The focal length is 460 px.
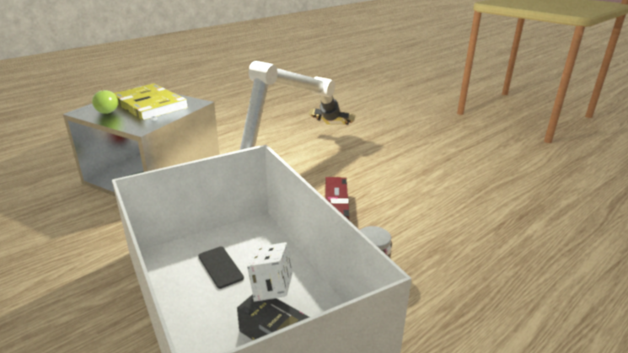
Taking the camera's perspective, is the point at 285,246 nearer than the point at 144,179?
Yes

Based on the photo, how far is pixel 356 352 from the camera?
0.805m

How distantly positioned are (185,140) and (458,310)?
2.924ft

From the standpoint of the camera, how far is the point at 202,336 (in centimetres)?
94.2

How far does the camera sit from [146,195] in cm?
112.2

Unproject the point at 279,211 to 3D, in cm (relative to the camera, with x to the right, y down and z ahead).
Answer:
(-9.6, 9.7, 125.7)

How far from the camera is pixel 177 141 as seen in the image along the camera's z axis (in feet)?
4.427

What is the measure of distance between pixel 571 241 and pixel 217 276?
93.0 centimetres

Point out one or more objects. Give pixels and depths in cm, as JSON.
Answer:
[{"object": "phone", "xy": [221, 267], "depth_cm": 111.6}, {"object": "book", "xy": [149, 101], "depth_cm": 138.3}, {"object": "box", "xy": [270, 272], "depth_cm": 89.4}]

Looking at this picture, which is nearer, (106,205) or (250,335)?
(250,335)

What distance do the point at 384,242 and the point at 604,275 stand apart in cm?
54.3

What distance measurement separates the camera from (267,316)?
90.1cm

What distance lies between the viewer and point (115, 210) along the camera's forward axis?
134.7 cm

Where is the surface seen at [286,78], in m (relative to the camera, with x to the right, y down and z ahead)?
(-0.080, -0.280, 1.305)

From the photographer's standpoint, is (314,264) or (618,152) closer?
(314,264)

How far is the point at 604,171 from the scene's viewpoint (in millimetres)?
1584

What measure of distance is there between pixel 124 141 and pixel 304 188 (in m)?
0.824

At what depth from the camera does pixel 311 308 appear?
101.5 cm
